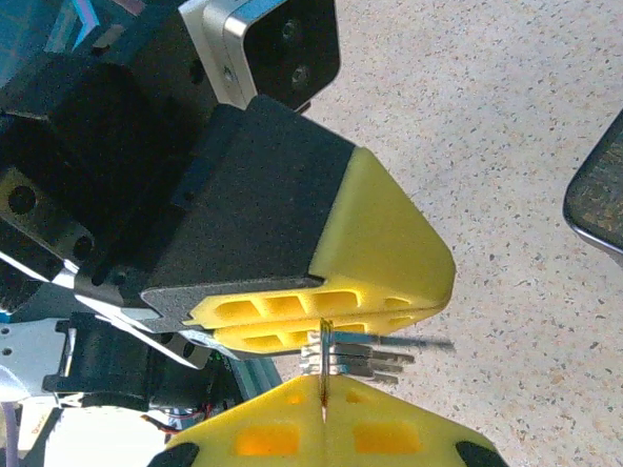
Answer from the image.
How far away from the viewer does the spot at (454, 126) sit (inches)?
Around 12.0 in.

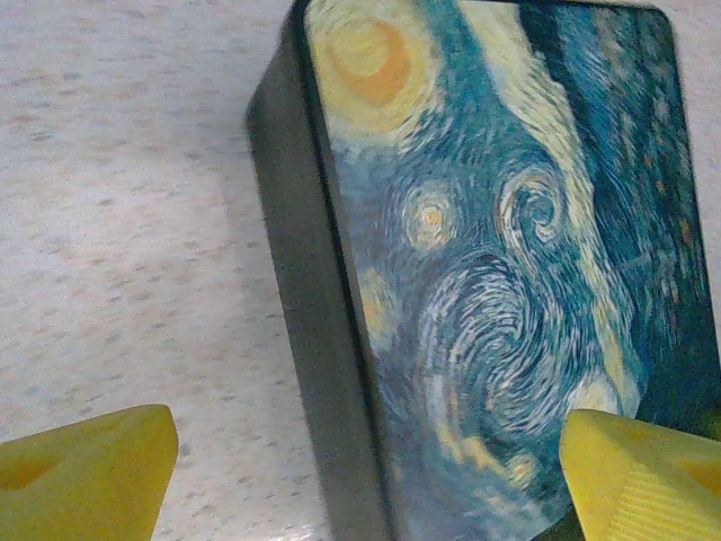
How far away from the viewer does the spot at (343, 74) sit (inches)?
Around 5.0 in.

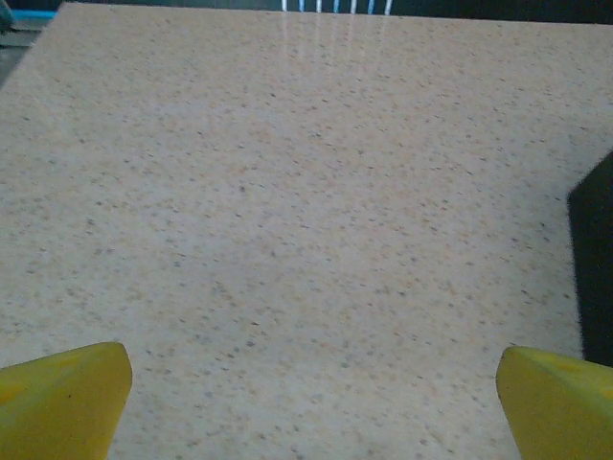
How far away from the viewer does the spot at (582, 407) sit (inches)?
Around 2.6 in.

